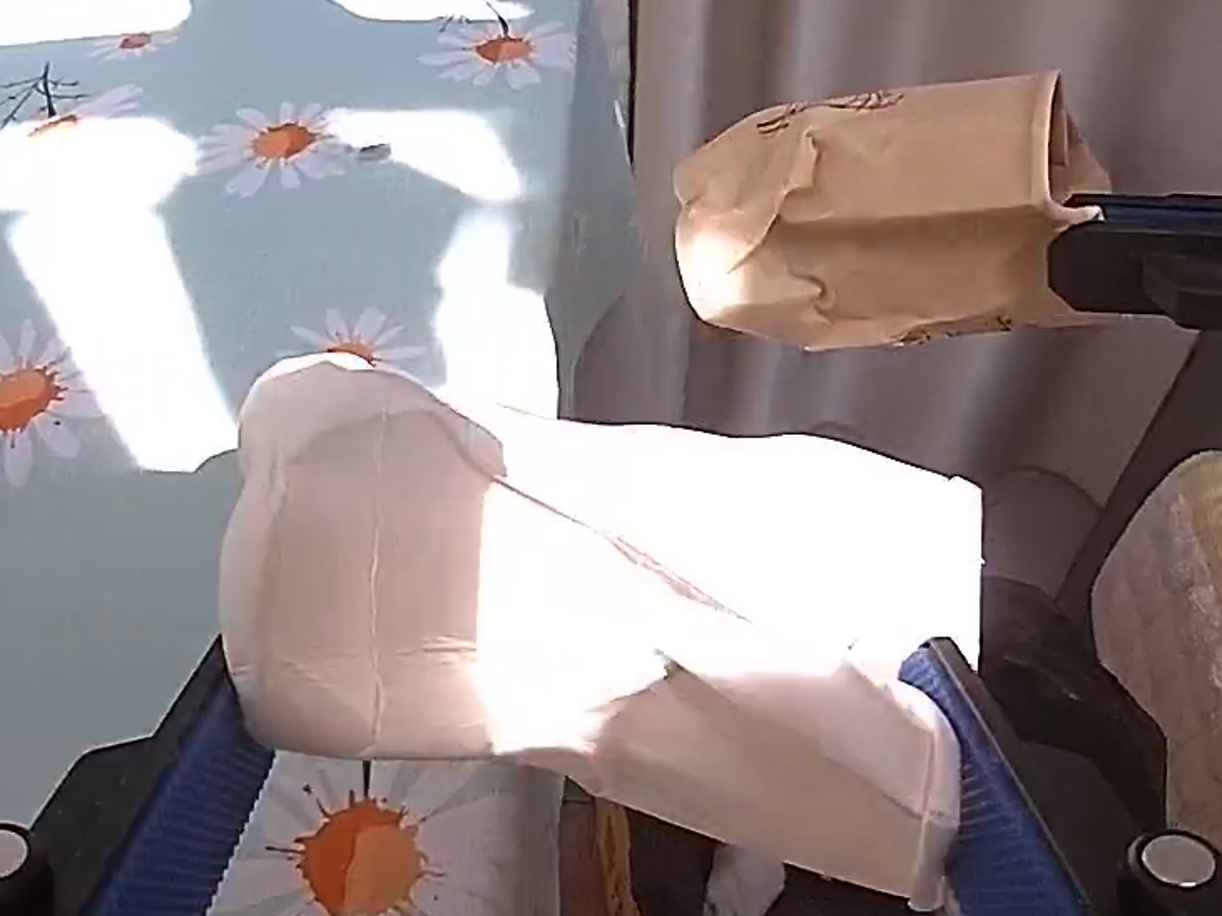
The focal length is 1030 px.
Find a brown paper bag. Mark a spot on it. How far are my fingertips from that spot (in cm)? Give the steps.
Where the fingertips would meet: pixel (578, 656), depth ≈ 13.1 cm
Brown paper bag: pixel (885, 214), depth ≈ 18.2 cm
Ahead = object depth - fingertip depth = 18.2 - 13.1 = 5.1 cm
Right of the fingertips ≈ 5.6 cm
Down from the fingertips ≈ -6.6 cm
Distance = √(ahead² + right² + down²) = √(5.1² + 5.6² + (-6.6)²) = 10.0 cm
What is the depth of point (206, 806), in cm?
9.0
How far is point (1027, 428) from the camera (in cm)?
112.0
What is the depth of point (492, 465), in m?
0.110
